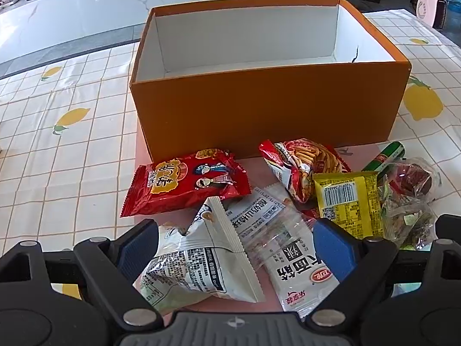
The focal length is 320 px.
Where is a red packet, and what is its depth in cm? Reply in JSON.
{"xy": [187, 180], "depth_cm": 30.4}
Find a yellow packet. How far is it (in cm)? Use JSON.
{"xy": [349, 202], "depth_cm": 28.0}
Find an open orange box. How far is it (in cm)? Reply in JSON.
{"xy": [268, 102], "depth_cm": 31.6}
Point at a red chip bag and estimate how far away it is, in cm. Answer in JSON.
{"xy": [303, 165], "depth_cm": 29.3}
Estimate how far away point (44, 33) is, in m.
1.518
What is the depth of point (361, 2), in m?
1.835
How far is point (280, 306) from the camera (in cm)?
24.1
